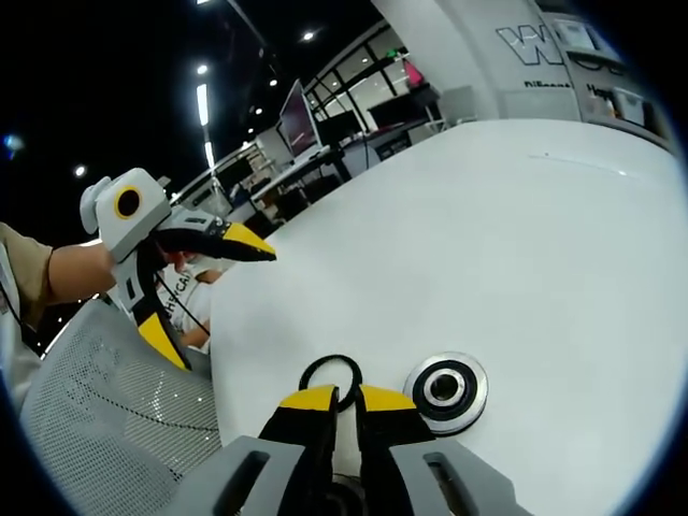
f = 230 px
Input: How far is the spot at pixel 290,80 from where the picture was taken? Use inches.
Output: 93.3 in
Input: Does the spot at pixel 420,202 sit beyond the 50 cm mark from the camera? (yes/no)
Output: no
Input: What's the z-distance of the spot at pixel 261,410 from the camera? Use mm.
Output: 147 mm
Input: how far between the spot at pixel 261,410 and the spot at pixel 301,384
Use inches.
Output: 1.7 in
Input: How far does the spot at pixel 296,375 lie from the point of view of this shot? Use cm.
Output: 16.2 cm
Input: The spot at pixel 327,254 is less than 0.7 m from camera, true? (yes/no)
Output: yes
